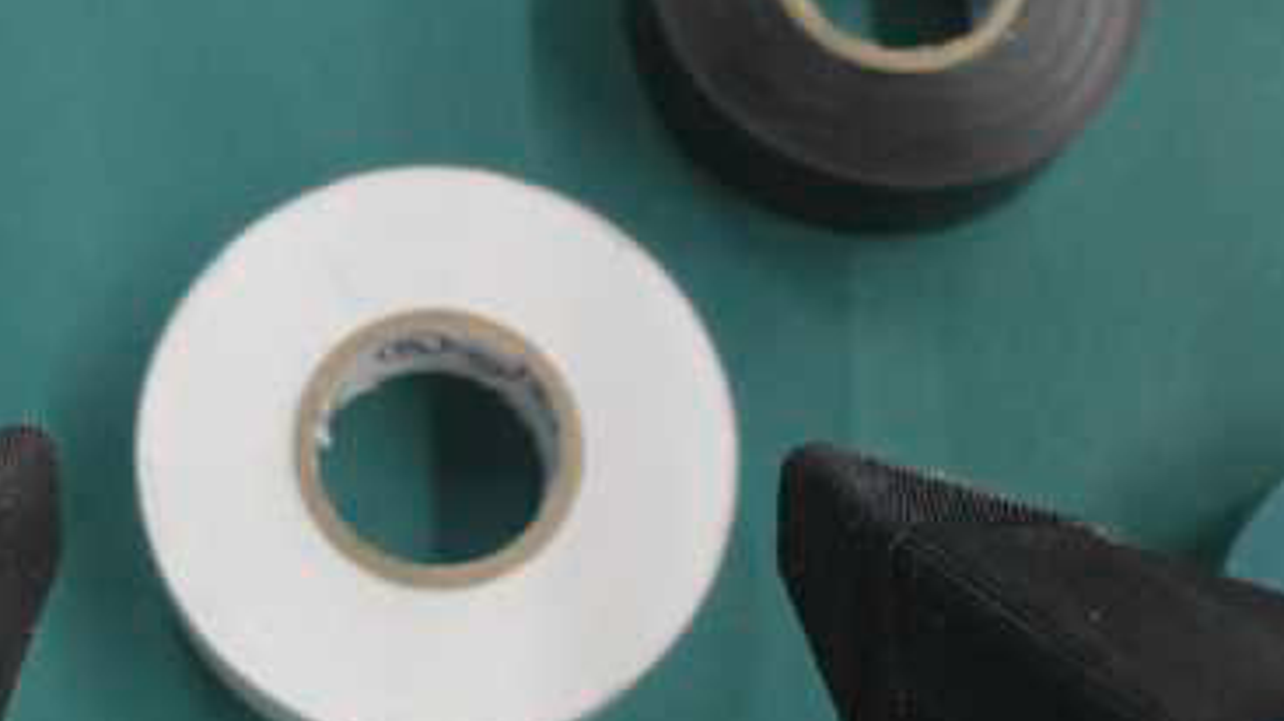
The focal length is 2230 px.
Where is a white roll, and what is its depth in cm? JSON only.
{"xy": [393, 271], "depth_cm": 28.4}
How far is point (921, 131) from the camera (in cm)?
29.4
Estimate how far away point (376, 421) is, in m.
0.296
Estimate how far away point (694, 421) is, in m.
0.280
